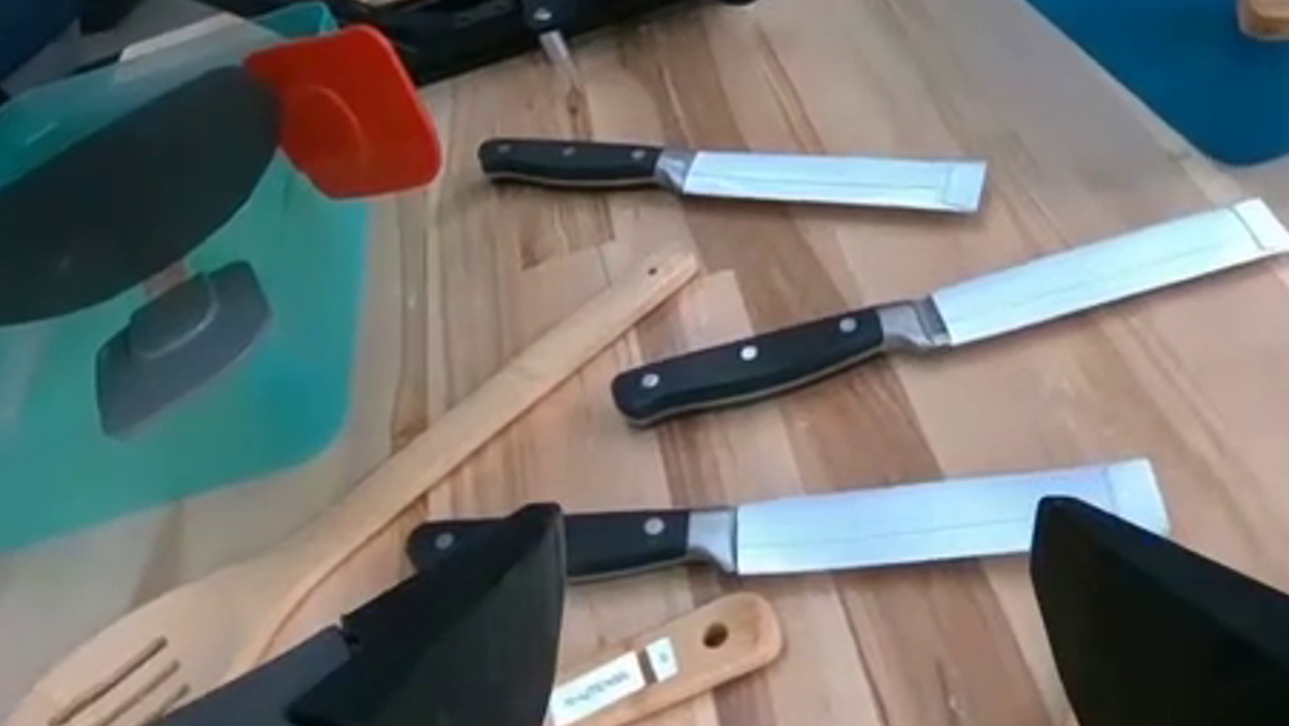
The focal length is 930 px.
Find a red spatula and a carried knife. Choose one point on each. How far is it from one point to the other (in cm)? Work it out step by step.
Red spatula: pixel (361, 144), depth ≈ 34.3 cm
Carried knife: pixel (738, 373), depth ≈ 32.5 cm
Gap in the image plane ≈ 16.4 cm
Depth gap = 34.3 − 32.5 = 1.8 cm
Total distance = √(gap in the image plane² + depth gap²) = √(16.4² + 1.8²) = 16.5 cm
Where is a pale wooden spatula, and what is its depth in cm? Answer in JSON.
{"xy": [190, 641], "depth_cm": 31.8}
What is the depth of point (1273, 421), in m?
0.285
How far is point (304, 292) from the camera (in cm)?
37.0
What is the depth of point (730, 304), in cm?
36.7
